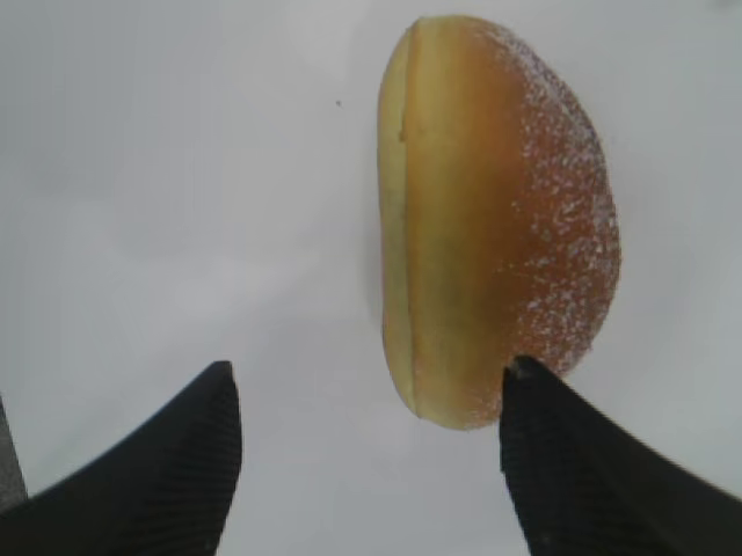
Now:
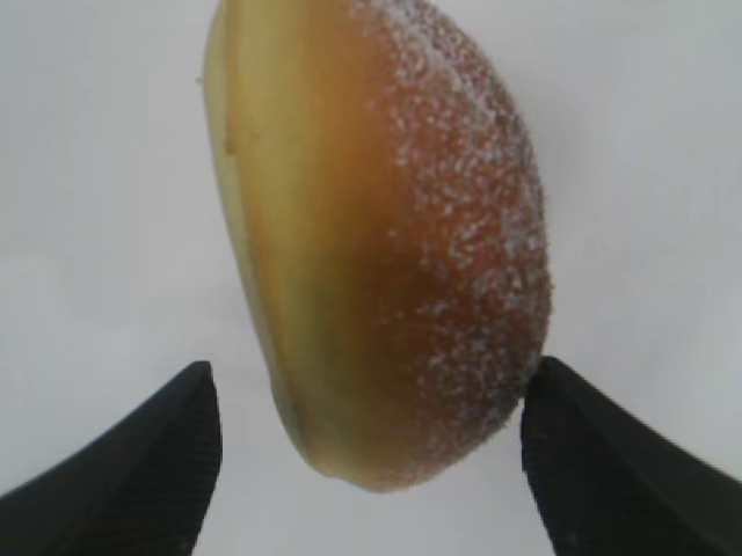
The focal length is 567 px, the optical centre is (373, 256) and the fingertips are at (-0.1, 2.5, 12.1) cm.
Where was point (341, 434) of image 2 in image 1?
[447, 368]
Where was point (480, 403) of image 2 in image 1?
[560, 344]
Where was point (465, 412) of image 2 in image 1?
[548, 351]
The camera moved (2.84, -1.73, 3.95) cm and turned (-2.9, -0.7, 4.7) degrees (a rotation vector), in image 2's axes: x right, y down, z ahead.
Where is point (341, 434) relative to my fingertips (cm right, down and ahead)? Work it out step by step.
Same point in image 1: (447, 368)
Lens distortion: small
Corrected for the turn = (447, 368) rotated by (2.9, 0.7, -4.7) degrees = (461, 332)
Shift in x = 461 - 341 = 120 px
Pixels from centre = 461 - 373 = 88 px
Depth = (focal length · move right - pixels from centre · move ahead) / shift = (567 · 2.84 - 88 · 3.95) / 120 = (1610.28 - 347.6) / 120 = 1262.68 / 120 = 10.5 cm
Right of the camera = (x - centre x) · depth / focal length = (341 - 373) · 10.5 / 567 = -0.6 cm
Down from the camera = (y - centre y) · depth / focal length = (434 - 256) · 10.5 / 567 = 3.3 cm
Offset = (right, down, depth) - fingertips = (-0.6, 3.3, 10.5) - (-0.1, 2.5, 12.1) = (-0.5, 0.8, -1.6) cm
Would closing now pinch that exact spot? yes
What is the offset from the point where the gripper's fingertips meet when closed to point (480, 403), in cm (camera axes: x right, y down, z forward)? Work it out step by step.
Same point in image 1: (560, 344)
Lens distortion: small
Corrected for the turn = (560, 344) rotated by (2.9, 0.7, -4.7) degrees = (572, 299)
Shift in y = 299 - 403 = -104 px
Pixels from centre = 299 - 256 = 43 px
Depth = (focal length · move down - pixels from centre · move ahead) / shift = (567 · (-1.73) - 43 · 3.95) / (-104) = (-980.91 - 169.85) / (-104) = -1150.76 / (-104) = 11.1 cm
Right of the camera = (x - centre x) · depth / focal length = (480 - 373) · 11.1 / 567 = 2.1 cm
Down from the camera = (y - centre y) · depth / focal length = (403 - 256) · 11.1 / 567 = 2.9 cm
Offset = (right, down, depth) - fingertips = (2.1, 2.9, 11.1) - (-0.1, 2.5, 12.1) = (2.2, 0.4, -1.0) cm
Would closing now pinch that exact spot? maybe
